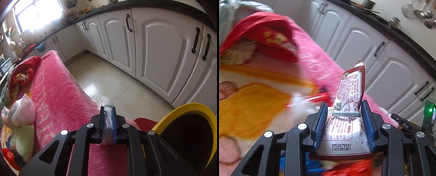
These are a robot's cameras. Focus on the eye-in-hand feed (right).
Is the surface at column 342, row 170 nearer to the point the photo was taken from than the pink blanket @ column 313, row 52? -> yes
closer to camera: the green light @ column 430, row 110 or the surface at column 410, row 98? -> the green light @ column 430, row 110
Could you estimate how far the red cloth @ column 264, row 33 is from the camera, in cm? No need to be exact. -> 24 cm
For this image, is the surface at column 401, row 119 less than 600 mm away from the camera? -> yes
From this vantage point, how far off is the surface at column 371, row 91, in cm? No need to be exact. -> 87 cm
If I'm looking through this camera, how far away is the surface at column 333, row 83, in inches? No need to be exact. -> 14 in
